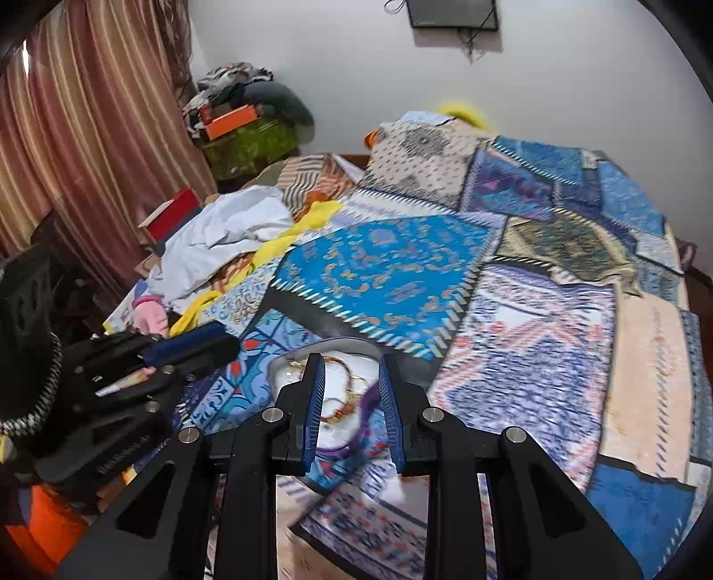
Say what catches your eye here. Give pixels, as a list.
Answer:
- white tray [290,379]

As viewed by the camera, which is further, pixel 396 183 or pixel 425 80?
pixel 425 80

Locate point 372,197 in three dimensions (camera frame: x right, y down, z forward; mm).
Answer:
(53, -206, 554)

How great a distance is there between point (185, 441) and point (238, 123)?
1.560 metres

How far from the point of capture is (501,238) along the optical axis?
35.1 centimetres

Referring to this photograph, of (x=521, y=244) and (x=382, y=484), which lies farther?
(x=521, y=244)

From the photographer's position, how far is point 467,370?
22.3cm

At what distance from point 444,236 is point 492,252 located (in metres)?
0.073

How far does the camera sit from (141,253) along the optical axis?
134.3 centimetres

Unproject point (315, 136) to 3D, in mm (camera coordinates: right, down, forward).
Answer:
(-204, -1022, 1562)

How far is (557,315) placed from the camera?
0.213 meters

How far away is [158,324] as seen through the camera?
54.9cm

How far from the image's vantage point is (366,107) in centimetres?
126.9

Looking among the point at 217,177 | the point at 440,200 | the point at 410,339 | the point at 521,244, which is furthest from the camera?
the point at 217,177

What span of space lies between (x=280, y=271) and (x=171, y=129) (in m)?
1.683

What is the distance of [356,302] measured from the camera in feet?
0.962

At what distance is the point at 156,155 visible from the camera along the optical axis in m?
1.243

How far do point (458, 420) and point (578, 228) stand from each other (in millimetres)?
444
